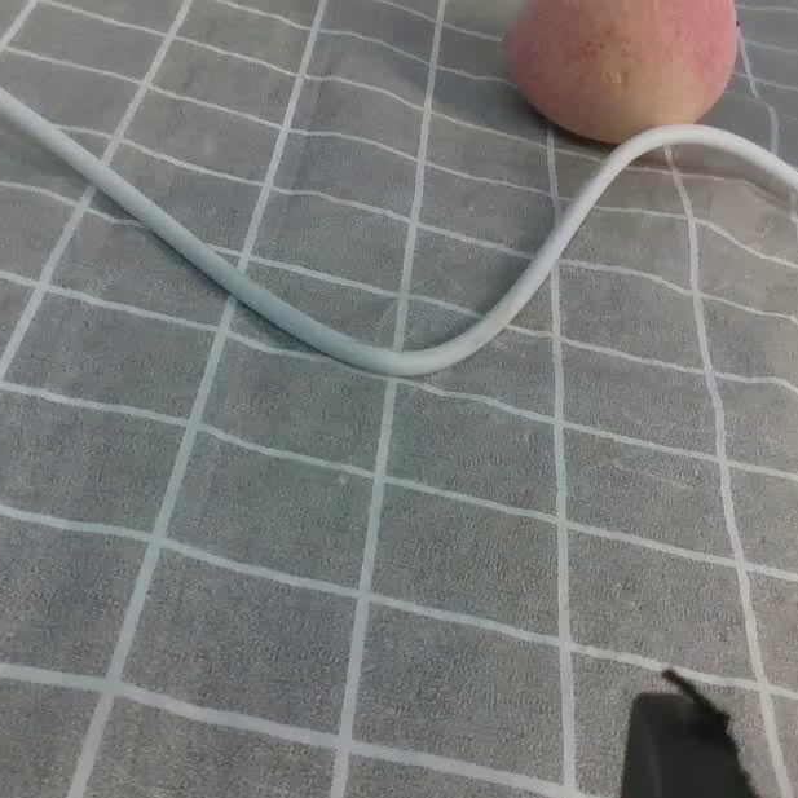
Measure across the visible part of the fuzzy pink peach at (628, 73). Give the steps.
Physical span ≈ 7.5 cm
Opposite edges: (510, 73), (732, 73)
Apparent span = 732 - 510 = 222 px
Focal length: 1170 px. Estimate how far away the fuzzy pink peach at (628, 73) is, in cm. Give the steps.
Distance from the camera = focal length * physical span / apparent span = 1170 * 7.5 / 222 = 39.5 cm
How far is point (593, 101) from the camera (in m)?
0.399
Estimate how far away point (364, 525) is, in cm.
25.7
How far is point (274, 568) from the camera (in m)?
0.241
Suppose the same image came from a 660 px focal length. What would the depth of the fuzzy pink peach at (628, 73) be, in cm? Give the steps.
Distance from the camera = focal length * physical span / apparent span = 660 * 7.5 / 222 = 22.3 cm
